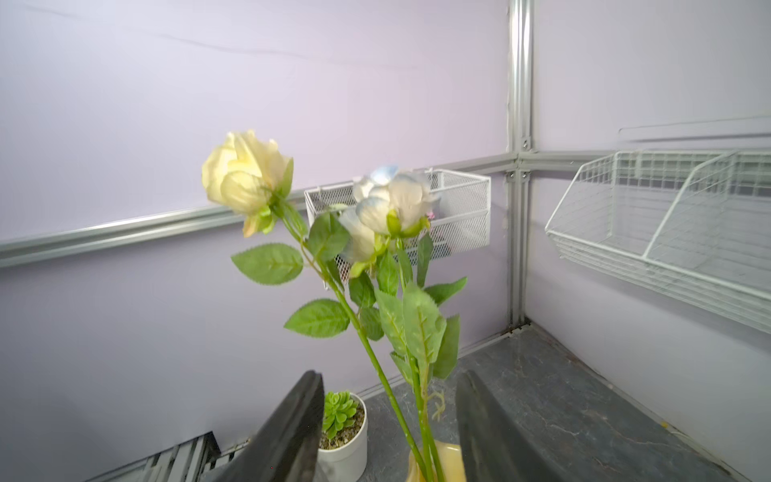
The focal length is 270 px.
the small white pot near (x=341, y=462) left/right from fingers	63 millimetres to the left
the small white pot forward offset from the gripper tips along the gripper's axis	135 millimetres
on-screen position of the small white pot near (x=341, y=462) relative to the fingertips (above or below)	Below
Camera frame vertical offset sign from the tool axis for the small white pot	Down
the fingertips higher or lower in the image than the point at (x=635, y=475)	Higher
